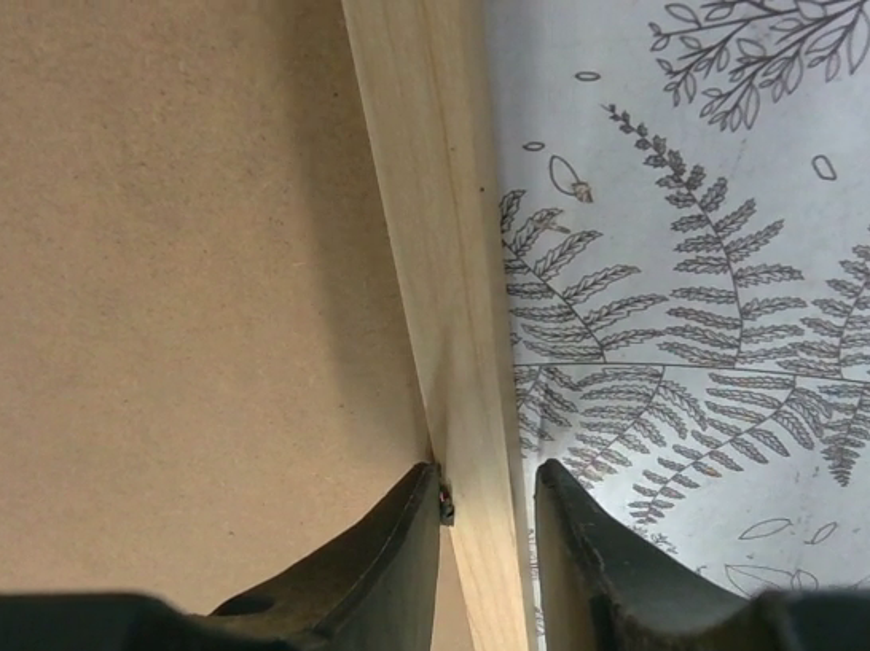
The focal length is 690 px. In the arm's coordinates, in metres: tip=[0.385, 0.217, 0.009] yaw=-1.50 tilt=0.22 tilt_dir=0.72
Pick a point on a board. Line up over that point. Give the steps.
Board: at (82, 271)
Going straight down, the gripper lands at: (487, 473)
Gap right in the image: about -0.078 m
Gap up in the image: about 0.045 m
Image right, in the arm's axes = (cos(yaw), sin(yaw)) = (cos(-1.50), sin(-1.50)) = (0.071, -0.997)
Image up, in the arm's axes = (-sin(yaw), cos(yaw)) = (0.997, 0.071)
Move = gap right * image right + gap up * image up = -0.078 * (0.071, -0.997) + 0.045 * (0.997, 0.071) = (0.039, 0.081) m
Goal = tip + move = (0.385, 0.217) + (0.039, 0.081) = (0.424, 0.298) m
Length of the move = sqrt(0.039^2 + 0.081^2) = 0.090 m
Lined up before moving (within 0.02 m)? 0.090 >= 0.02, so no
